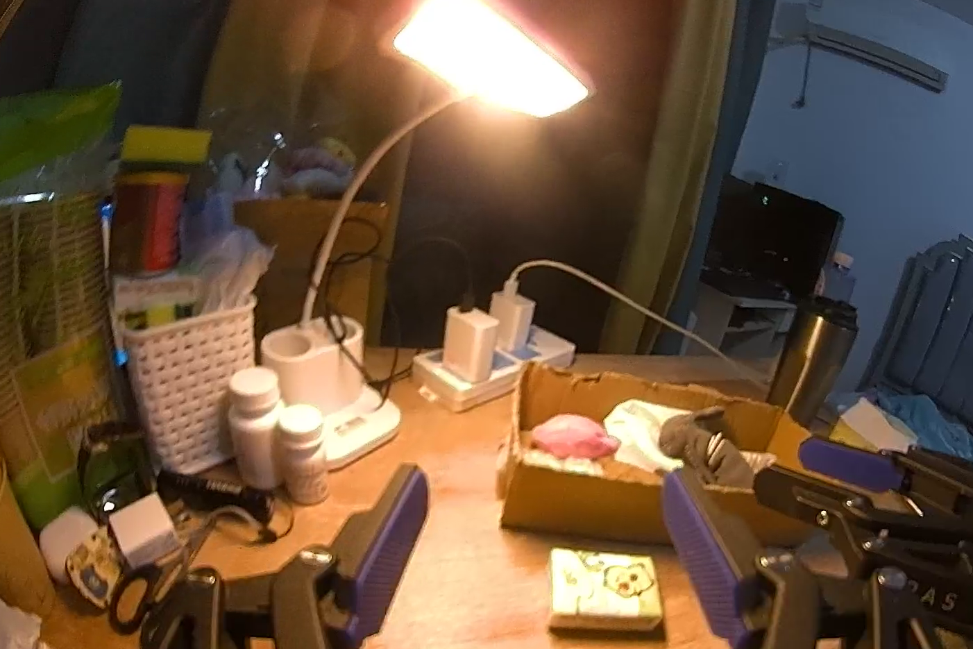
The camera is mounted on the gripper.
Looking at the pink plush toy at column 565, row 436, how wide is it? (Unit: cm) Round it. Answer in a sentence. The breadth of the pink plush toy at column 565, row 436 is about 3 cm.
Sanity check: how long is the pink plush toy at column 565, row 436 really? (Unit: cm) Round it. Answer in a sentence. The estimate for the length of the pink plush toy at column 565, row 436 is 6 cm.
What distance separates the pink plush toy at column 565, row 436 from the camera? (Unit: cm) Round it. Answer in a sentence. From the viewpoint of this photo, the pink plush toy at column 565, row 436 is 29 cm away.
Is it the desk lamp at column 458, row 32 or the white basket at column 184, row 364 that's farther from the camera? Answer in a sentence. Comparing the white basket at column 184, row 364 and the desk lamp at column 458, row 32, the more distant object is the white basket.
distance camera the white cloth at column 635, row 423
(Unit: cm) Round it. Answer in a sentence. Seen from the camera, the white cloth at column 635, row 423 lies at a depth of 34 cm.
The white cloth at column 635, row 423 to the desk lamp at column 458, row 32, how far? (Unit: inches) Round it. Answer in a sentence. Measured in 3D, the distance from the white cloth at column 635, row 423 to the desk lamp at column 458, row 32 is 12 in.
